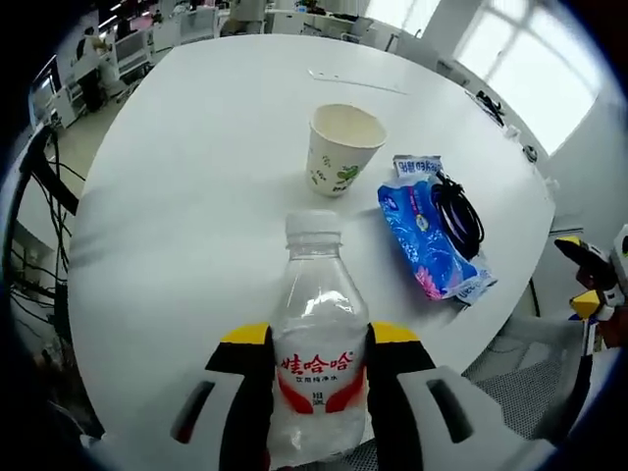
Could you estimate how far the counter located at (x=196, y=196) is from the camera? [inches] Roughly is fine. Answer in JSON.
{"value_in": 8}
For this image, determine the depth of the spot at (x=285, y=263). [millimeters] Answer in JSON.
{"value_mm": 185}
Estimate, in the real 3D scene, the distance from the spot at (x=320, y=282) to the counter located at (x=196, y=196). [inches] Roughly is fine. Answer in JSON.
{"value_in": 7}
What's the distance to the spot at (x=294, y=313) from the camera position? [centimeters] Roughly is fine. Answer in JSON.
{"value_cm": 9}
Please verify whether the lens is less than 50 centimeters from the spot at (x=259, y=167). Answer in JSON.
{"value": true}
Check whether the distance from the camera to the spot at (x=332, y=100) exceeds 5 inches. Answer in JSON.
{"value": true}
